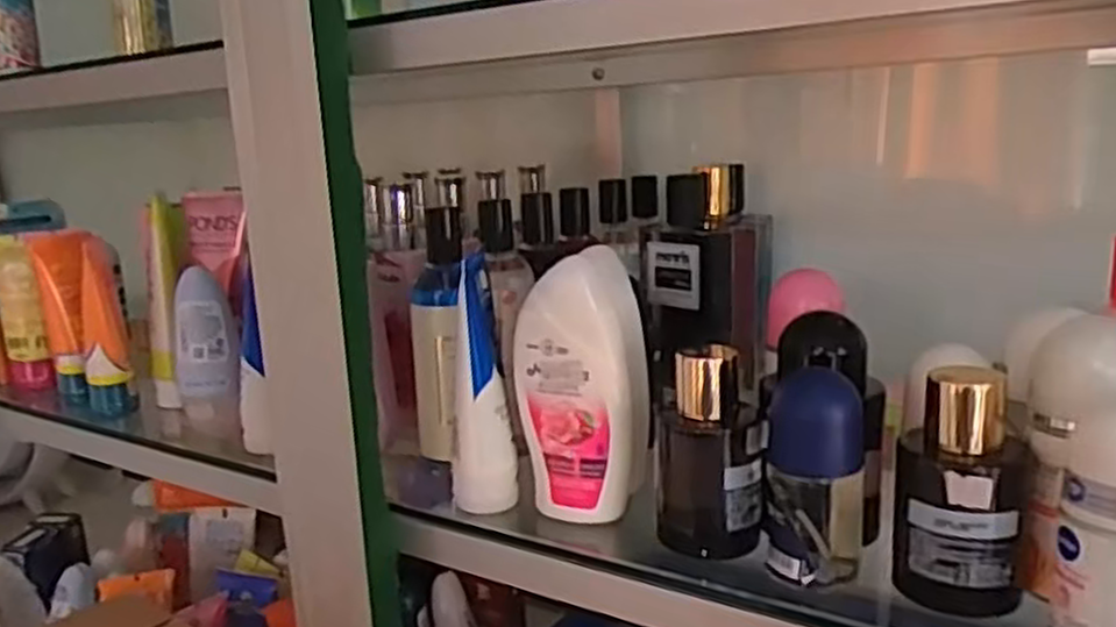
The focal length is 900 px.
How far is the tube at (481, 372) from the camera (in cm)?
45.5
